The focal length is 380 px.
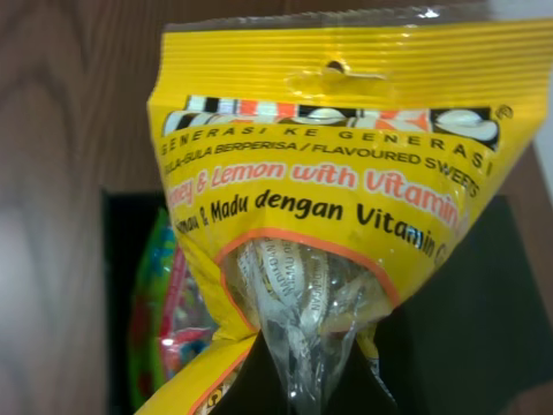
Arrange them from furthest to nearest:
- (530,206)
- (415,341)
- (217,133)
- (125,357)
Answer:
(530,206), (415,341), (125,357), (217,133)

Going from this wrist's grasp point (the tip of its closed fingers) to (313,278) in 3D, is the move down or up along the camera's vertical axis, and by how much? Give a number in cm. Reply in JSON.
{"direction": "up", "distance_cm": 2.0}

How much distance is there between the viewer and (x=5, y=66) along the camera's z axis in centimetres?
31.6

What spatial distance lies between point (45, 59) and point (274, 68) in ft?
1.027

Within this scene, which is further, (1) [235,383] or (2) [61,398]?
(2) [61,398]

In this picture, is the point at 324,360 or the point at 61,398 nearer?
the point at 324,360

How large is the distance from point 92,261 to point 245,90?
0.234 m

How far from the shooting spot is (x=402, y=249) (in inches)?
3.01

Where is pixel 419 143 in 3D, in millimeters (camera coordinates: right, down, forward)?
(34, -15, 86)

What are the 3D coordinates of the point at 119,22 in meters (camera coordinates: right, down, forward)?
(-0.148, -0.174, 0.358)

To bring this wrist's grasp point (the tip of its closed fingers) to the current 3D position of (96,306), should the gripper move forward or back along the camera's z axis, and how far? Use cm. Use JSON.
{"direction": "forward", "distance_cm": 18.2}

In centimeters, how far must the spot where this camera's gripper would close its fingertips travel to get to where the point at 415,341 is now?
27.7

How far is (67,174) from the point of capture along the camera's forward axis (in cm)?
30.1

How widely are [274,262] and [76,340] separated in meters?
0.248

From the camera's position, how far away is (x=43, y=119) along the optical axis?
12.21 inches

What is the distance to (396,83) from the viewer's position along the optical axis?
3.62 inches

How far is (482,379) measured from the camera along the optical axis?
0.338 meters

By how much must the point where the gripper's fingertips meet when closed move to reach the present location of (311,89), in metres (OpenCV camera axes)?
(0.004, -0.066, 0.003)

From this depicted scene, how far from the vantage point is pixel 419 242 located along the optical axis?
7.8cm

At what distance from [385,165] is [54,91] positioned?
0.328 m

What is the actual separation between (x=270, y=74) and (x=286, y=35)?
1.1 centimetres

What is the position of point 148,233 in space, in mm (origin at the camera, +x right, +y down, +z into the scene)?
(-86, 17, 257)

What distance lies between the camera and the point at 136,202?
0.772 feet

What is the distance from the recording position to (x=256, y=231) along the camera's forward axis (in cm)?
8.1

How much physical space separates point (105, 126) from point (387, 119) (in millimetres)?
290

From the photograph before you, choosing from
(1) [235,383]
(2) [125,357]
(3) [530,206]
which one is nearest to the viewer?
(1) [235,383]

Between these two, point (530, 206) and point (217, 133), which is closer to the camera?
point (217, 133)
